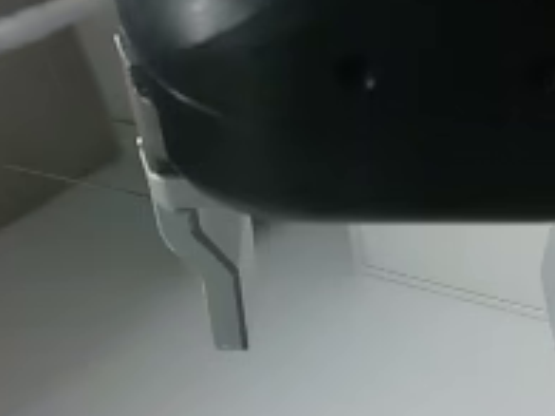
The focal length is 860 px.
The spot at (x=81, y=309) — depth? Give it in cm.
210.8 centimetres.
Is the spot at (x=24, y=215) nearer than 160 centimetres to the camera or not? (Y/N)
N.
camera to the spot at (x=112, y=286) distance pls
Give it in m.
2.167 metres.
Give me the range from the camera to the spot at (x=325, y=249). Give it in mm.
2112 millimetres.
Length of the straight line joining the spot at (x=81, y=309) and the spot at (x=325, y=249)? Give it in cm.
60.7 centimetres.
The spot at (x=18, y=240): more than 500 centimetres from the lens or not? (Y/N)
N.
